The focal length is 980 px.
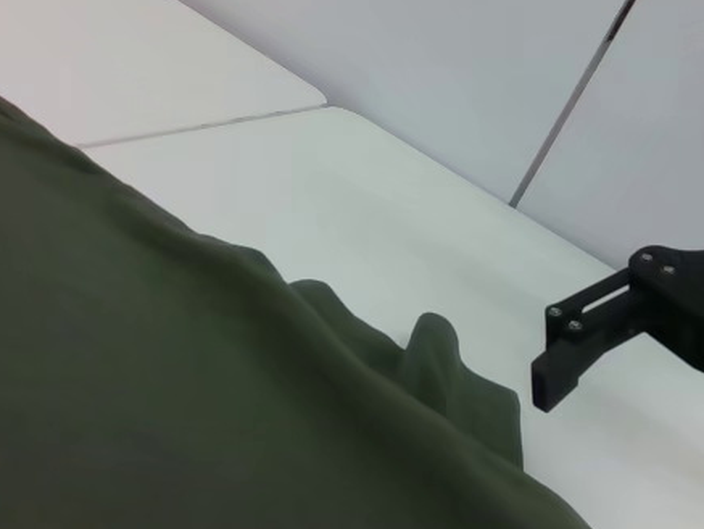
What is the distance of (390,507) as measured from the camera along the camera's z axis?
40.8 cm

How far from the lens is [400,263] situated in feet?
2.10

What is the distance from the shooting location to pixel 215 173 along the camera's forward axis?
2.090 feet

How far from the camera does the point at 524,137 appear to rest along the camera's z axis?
84.4 cm

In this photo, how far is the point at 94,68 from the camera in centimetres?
69.1

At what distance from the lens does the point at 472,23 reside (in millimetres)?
838

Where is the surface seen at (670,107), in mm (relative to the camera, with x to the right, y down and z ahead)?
(252, -124, 784)

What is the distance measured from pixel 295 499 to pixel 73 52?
428mm

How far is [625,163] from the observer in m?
0.81

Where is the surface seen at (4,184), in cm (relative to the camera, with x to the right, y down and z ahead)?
(-17.3, -4.0, 49.5)

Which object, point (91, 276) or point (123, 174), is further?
point (123, 174)

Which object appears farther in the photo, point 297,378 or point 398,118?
point 398,118

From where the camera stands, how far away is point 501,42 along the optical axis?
2.728ft

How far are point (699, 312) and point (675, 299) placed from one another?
0.01 meters

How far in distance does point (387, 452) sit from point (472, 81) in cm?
48.7

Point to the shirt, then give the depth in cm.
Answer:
(95, 436), 37.1 cm

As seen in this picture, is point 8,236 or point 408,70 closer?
point 8,236

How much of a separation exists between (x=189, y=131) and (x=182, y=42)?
0.19 metres
